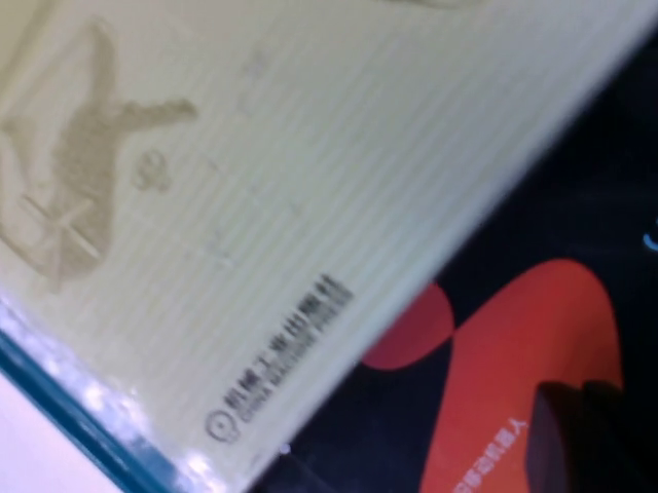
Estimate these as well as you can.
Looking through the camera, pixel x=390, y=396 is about 14.7cm away.
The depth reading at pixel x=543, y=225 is 13.3cm.
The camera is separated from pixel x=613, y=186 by 12.8cm.
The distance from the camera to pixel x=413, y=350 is 14.4cm.
